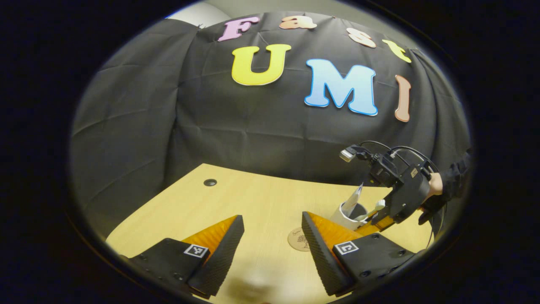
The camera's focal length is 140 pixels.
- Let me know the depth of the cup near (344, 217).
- Around 11.1 in.
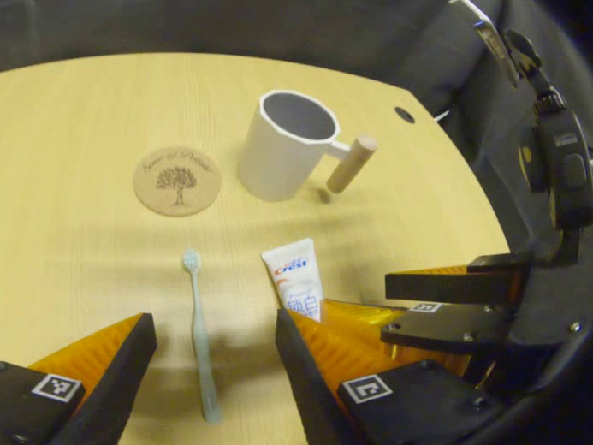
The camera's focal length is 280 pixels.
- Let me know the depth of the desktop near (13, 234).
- Around 6.0 in.
